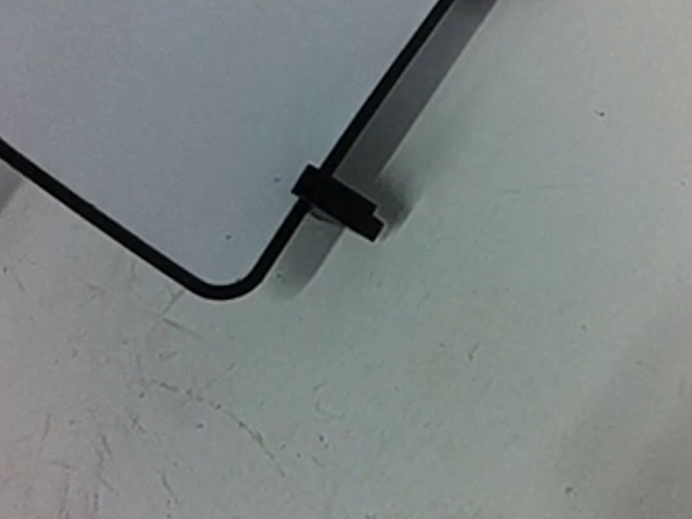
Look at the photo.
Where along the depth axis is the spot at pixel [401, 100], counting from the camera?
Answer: 32.3cm
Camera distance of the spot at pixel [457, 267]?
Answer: 26.7cm
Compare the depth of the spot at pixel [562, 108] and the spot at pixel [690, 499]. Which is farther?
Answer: The spot at pixel [562, 108]
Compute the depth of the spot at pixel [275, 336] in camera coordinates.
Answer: 30.0cm
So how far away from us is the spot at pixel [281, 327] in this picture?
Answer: 30.0cm
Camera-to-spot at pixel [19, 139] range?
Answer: 25.5cm
